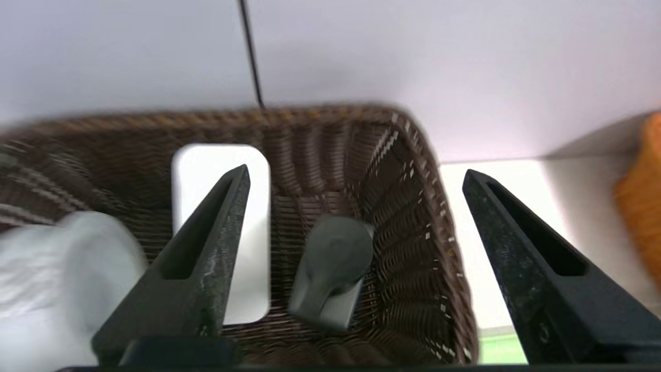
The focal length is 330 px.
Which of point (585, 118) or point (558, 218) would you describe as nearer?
point (585, 118)

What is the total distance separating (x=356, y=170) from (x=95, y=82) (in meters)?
0.20

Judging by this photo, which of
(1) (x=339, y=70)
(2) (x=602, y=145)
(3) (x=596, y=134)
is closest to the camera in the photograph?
(1) (x=339, y=70)

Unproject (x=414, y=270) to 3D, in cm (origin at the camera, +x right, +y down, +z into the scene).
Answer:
(6.2, 6.1, 24.3)

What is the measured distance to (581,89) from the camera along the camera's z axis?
0.884ft

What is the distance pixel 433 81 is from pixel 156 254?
27.0 cm

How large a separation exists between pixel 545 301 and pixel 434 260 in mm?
149

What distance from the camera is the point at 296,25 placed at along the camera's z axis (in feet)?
0.61

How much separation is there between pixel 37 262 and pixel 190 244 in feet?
0.53

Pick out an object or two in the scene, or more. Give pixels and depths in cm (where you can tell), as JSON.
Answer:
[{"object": "flat white case", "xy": [253, 217]}, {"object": "dark brown wicker basket", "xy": [407, 217], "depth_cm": 25.1}]

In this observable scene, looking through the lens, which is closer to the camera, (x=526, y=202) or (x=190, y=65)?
(x=190, y=65)

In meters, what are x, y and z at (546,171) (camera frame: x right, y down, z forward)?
(0.242, -0.018, 0.369)

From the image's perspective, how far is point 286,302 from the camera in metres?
0.28

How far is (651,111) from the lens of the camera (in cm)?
31.2

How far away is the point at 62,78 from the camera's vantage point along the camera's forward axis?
0.654 ft

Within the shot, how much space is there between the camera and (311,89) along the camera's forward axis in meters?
0.24

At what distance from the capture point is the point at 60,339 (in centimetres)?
17.6

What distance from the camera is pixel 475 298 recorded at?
0.991 feet
